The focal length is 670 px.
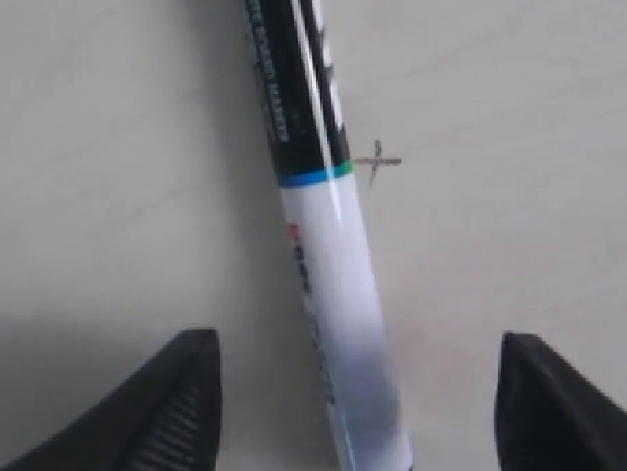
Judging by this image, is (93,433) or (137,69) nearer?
(93,433)

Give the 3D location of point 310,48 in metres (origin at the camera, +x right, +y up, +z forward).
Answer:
(-0.001, 0.033, 0.119)

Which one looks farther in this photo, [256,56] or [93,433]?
[256,56]

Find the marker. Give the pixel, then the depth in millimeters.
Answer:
(318,196), 125 millimeters

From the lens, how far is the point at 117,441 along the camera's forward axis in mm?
83

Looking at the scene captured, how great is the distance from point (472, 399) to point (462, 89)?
0.068m

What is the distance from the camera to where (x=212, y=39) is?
5.28 inches

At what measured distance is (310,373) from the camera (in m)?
0.152

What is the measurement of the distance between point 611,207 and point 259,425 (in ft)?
0.296

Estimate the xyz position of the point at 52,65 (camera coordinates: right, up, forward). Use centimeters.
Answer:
(-5.2, 3.4, 13.9)

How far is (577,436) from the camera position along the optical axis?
0.273 feet

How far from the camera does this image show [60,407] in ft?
0.526

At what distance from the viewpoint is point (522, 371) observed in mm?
103

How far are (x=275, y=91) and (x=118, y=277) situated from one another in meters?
0.058

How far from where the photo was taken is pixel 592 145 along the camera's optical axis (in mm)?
131

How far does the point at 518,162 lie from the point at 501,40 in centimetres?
2.4

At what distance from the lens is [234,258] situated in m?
0.146
